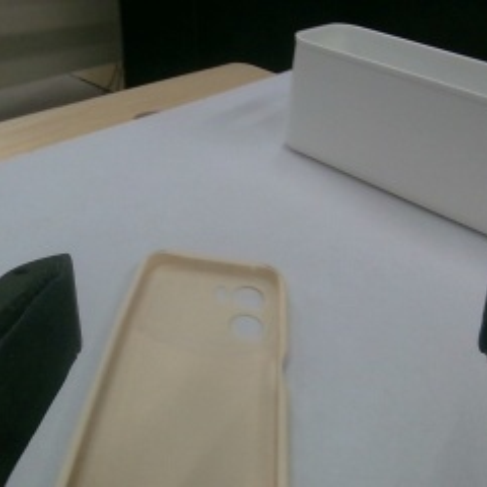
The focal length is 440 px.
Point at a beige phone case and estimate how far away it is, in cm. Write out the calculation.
Pixel: (183, 419)
Endpoints: (100, 369), (281, 369)
Size in the image = 281 - 100 = 181 px
True size ≈ 8.4 cm
Distance from the camera = focal length × true size / size in the image = 440 × 8.4 / 181 = 20.4 cm
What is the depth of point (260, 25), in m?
1.105
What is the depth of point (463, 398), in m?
0.214
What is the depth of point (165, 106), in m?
0.472
